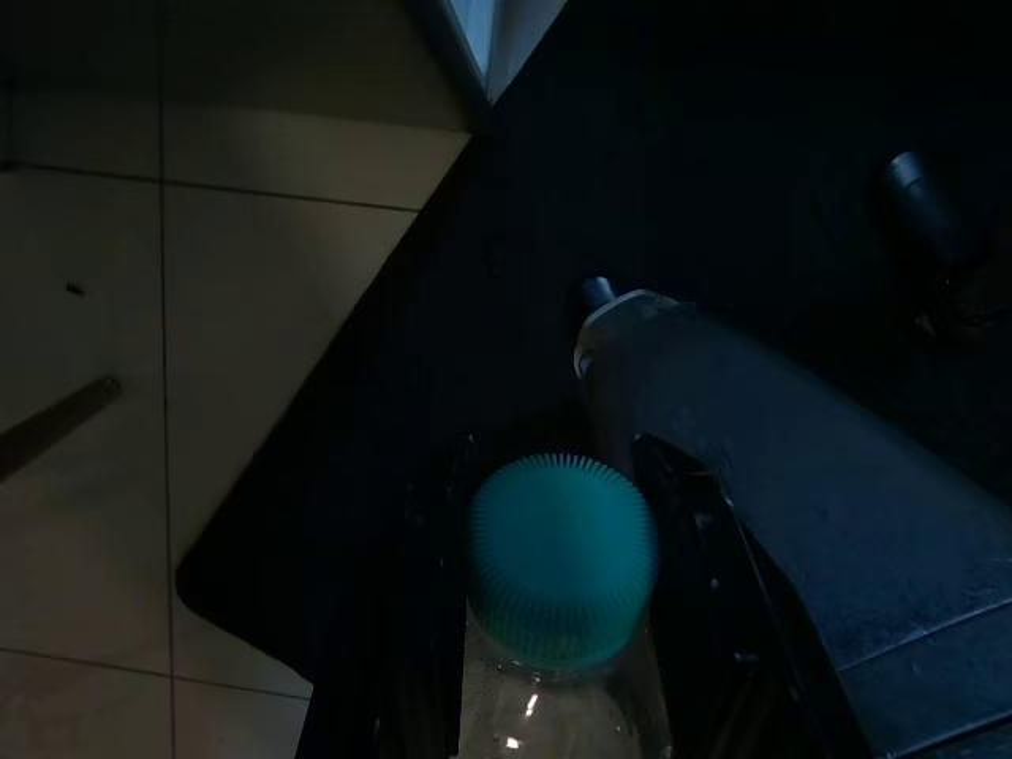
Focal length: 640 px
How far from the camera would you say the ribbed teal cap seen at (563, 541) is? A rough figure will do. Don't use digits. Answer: Nine centimetres
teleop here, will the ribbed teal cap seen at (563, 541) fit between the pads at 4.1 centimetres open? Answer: Yes
